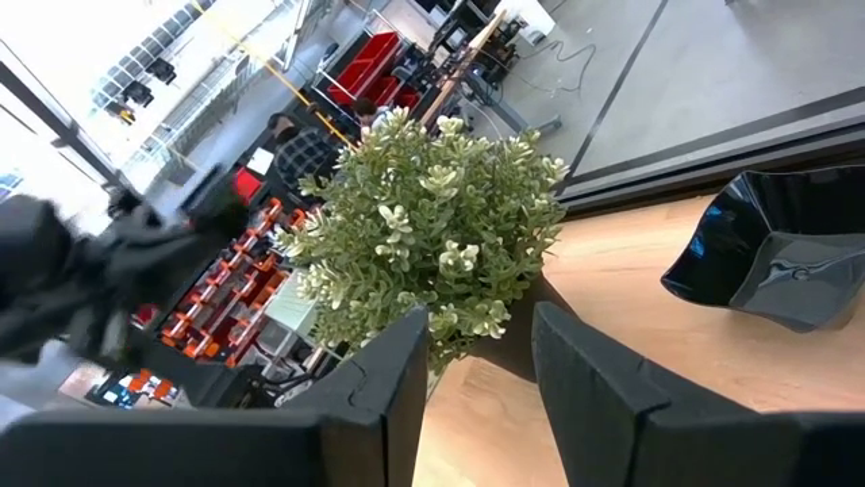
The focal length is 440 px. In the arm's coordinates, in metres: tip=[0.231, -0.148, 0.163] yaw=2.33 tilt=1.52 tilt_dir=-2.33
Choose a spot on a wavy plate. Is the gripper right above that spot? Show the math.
Wavy plate: pixel (781, 257)
Going straight down, the gripper lands: below the image
Error right in the image: about 0.087 m
Error up in the image: about 0.131 m
Image right, in the arm's axes = (cos(yaw), sin(yaw)) = (cos(2.33), sin(2.33)) = (-0.688, 0.725)
Image up, in the arm's axes = (-sin(yaw), cos(yaw)) = (-0.725, -0.688)
Move = error right * image right + error up * image up = 0.087 * (-0.688, 0.725) + 0.131 * (-0.725, -0.688) = (-0.155, -0.027) m
Target = tip + move = (0.231, -0.148) + (-0.155, -0.027) = (0.076, -0.175) m
Length of the move = sqrt((-0.155)^2 + (-0.027)^2) = 0.157 m
Lined up (within 0.02 m)? 0.157 >= 0.02, so no
